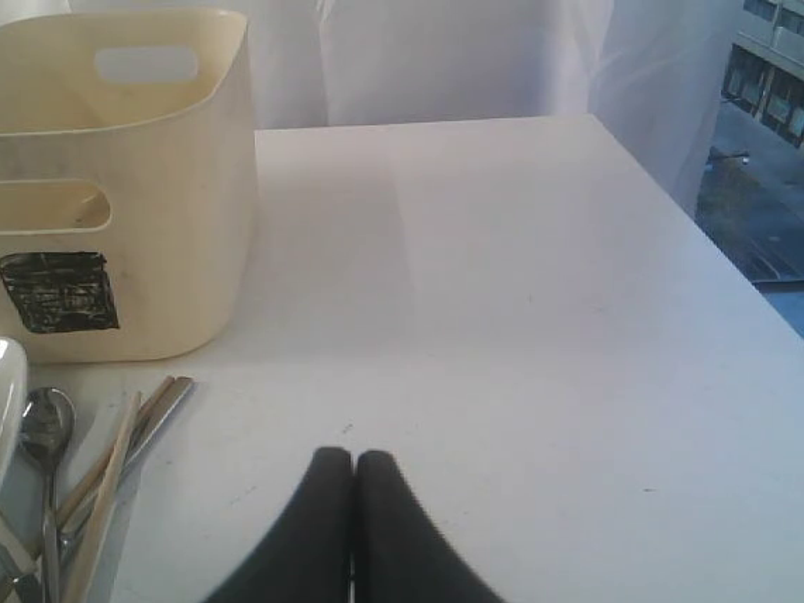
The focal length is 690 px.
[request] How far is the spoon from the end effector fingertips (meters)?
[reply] 0.267
